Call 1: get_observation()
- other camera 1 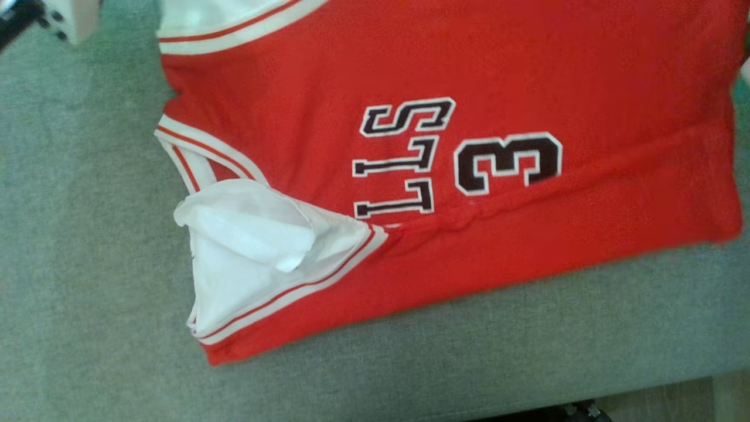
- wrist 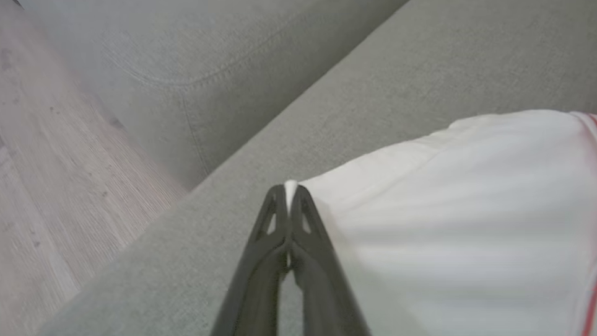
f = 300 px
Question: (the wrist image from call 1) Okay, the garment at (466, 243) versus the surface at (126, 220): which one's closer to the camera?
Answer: The garment at (466, 243)

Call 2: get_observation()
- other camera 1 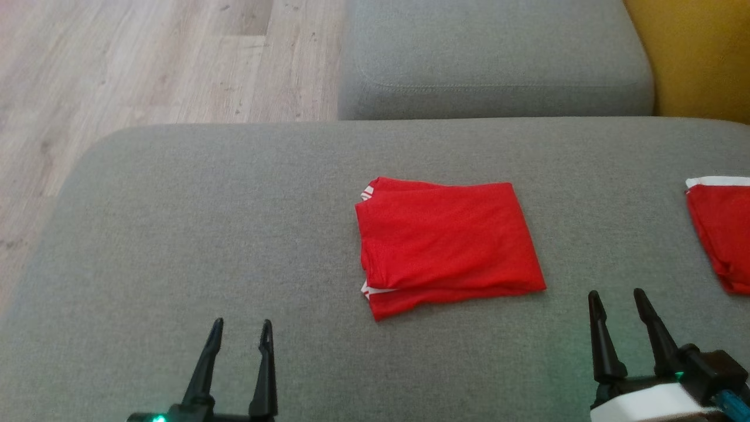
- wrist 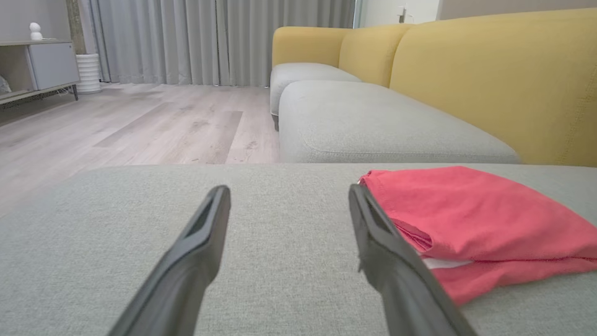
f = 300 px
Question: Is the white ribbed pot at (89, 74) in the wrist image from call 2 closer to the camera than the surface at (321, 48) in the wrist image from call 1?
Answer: No

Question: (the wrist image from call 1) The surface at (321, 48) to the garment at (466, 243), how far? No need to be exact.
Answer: About 11 inches

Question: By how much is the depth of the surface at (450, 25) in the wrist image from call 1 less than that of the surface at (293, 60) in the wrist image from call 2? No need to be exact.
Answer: 99 inches

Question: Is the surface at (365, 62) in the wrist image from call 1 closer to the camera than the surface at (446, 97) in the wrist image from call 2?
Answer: Yes

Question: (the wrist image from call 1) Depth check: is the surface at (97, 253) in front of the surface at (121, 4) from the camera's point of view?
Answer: No

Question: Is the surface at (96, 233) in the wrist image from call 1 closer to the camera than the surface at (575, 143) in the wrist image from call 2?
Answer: Yes

